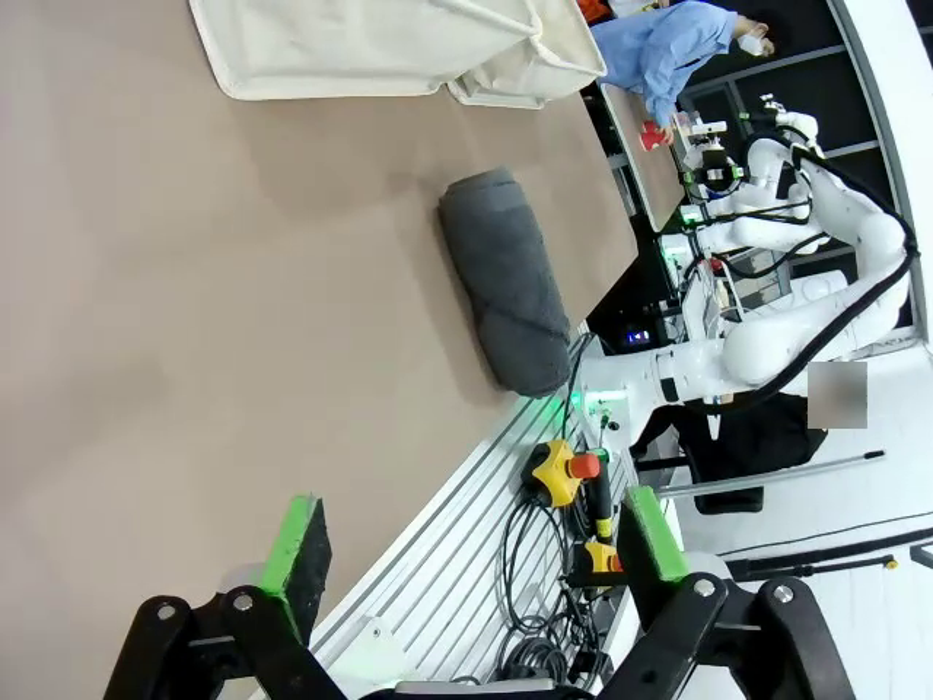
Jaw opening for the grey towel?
7.9 cm, roughly.

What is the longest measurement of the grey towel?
20.2 cm, roughly.

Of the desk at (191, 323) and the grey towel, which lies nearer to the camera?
The closer one is the desk.

